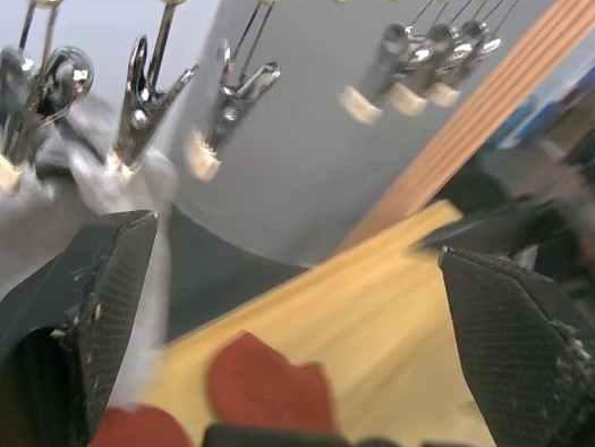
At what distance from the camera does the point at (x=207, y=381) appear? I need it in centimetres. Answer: roughly 30.4 cm
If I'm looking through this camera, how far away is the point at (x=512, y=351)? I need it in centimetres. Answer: roughly 7.9 cm
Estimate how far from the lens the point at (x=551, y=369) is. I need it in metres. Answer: roughly 0.071 m
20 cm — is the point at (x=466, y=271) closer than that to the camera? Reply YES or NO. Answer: YES
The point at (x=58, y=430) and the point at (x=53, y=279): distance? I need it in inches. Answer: roughly 0.9 in
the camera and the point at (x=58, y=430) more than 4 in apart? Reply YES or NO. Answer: NO
